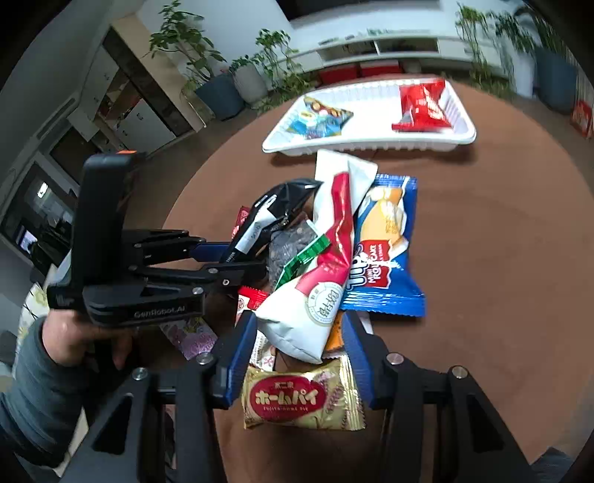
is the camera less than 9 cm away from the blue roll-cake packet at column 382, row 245 no
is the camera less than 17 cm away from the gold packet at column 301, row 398 yes
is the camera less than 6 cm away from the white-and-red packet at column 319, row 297 no
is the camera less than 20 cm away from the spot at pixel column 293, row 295 yes
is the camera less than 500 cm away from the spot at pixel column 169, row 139 yes
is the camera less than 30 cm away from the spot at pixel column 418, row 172 yes
